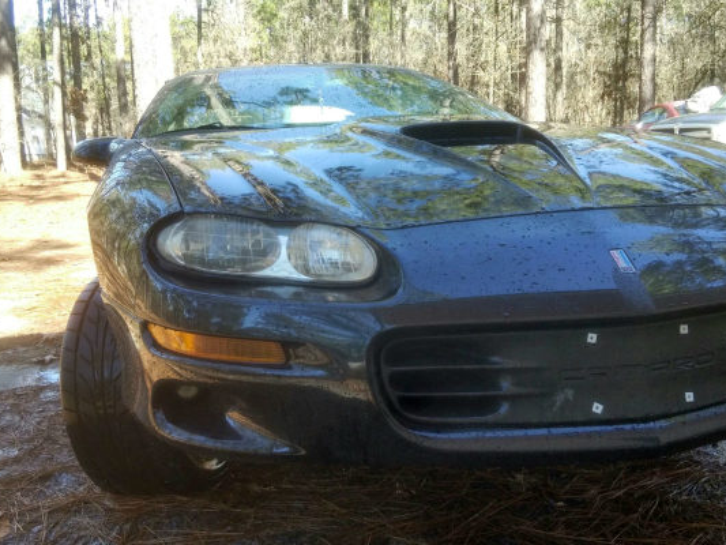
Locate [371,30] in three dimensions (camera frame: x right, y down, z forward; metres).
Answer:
(0.38, -11.41, 33.63)

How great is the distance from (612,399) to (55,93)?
2318cm

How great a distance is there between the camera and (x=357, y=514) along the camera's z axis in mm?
1852

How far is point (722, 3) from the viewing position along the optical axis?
72.2 feet

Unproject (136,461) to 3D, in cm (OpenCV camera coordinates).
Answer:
(-59, 49, 185)

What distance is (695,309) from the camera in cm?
143

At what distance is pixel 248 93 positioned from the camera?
2.90 metres

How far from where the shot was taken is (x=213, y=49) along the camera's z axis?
19.5 metres

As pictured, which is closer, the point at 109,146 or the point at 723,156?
the point at 723,156

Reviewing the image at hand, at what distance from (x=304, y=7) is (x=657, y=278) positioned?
34.1 meters

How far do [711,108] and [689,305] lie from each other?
30.6 feet

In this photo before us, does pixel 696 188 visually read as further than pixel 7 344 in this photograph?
No

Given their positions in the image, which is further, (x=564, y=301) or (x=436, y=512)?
(x=436, y=512)

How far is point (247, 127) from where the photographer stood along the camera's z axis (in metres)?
2.62

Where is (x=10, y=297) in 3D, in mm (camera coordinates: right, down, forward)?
(-2577, 184, 5200)

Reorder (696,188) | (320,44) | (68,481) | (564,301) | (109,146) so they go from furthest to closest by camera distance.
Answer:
(320,44)
(109,146)
(68,481)
(696,188)
(564,301)

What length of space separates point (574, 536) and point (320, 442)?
730 millimetres

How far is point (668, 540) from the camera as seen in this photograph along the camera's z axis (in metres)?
1.68

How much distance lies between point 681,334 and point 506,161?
26.9 inches

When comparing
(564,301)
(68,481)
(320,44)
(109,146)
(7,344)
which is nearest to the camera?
(564,301)

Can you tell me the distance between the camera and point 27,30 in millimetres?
57264

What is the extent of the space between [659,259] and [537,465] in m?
0.50

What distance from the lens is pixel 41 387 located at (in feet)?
10.3
